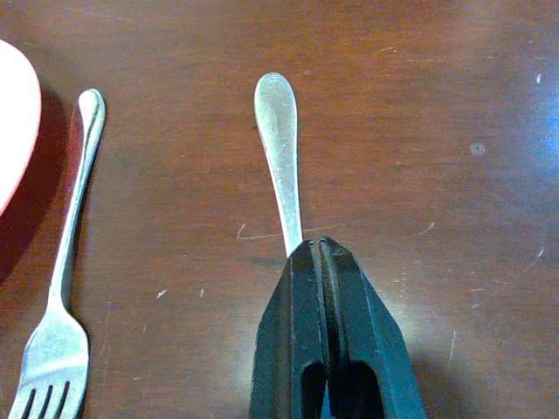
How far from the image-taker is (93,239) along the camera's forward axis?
5.86 inches

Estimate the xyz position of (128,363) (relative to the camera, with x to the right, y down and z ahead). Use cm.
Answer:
(-5.3, 5.5, 12.3)

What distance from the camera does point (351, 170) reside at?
145 mm

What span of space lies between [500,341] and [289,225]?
0.079 meters

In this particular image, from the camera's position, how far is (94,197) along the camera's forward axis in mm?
159

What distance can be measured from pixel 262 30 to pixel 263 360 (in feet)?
0.576

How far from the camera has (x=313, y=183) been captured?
5.67 inches

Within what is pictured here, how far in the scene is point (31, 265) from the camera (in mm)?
148

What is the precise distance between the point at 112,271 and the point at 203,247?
38 millimetres

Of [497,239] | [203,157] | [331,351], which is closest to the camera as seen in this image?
[331,351]

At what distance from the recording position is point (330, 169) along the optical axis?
0.146 meters

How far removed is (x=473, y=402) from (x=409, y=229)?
0.189ft

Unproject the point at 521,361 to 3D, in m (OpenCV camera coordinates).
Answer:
(0.074, 0.048, 0.108)

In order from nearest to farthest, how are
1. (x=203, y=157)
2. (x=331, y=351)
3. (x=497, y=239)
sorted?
1. (x=331, y=351)
2. (x=497, y=239)
3. (x=203, y=157)

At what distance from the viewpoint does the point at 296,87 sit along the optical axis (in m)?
0.170

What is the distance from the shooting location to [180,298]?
0.132 metres

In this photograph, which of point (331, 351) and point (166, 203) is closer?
point (331, 351)

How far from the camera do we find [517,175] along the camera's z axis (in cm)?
13.5

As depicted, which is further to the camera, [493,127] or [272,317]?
[493,127]

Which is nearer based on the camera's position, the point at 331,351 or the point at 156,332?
the point at 331,351

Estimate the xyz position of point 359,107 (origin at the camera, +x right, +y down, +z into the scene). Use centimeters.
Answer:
(3.6, -4.4, 15.9)

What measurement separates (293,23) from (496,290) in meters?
0.160

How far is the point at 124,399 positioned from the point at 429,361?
10.1 cm
